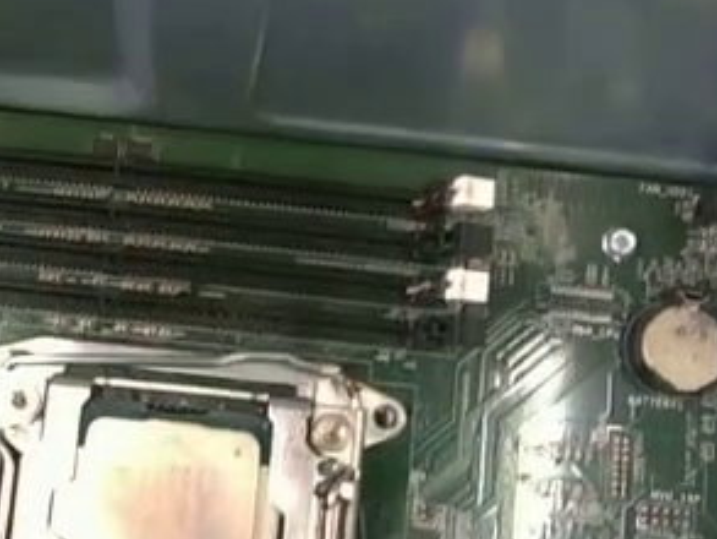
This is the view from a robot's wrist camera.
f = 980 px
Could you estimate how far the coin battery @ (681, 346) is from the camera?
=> The camera's distance to the coin battery @ (681, 346) comes out to 23.5 cm.
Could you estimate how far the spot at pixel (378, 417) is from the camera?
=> The camera's distance to the spot at pixel (378, 417) comes out to 22.6 cm.
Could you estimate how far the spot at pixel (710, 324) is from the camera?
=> The camera's distance to the spot at pixel (710, 324) comes out to 23.7 cm.
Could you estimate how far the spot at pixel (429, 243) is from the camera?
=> The camera's distance to the spot at pixel (429, 243) comes out to 22.6 cm.
